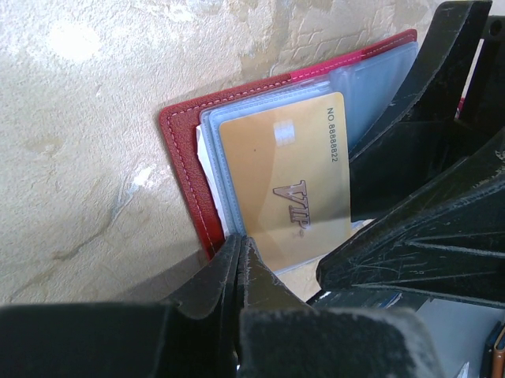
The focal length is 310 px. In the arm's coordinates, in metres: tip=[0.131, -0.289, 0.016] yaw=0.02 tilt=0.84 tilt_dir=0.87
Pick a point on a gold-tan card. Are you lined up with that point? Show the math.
Gold-tan card: at (284, 190)
Going straight down, the gripper lands at: (234, 238)
Offset right in the image ≈ 0.016 m
Offset up in the image ≈ 0.026 m
Image right, in the arm's axes = (cos(yaw), sin(yaw)) = (cos(0.02), sin(0.02)) = (1.000, 0.020)
Image up, in the arm's axes = (-sin(yaw), cos(yaw)) = (-0.020, 1.000)
Move = offset right * image right + offset up * image up = 0.016 * (1.000, 0.020) + 0.026 * (-0.020, 1.000) = (0.015, 0.026) m
Goal = tip + move = (0.131, -0.289) + (0.015, 0.026) = (0.146, -0.263) m
Distance to move = sqrt(0.015^2 + 0.026^2) = 0.030 m
Lined up (within 0.02 m)? 0.030 >= 0.02, so no
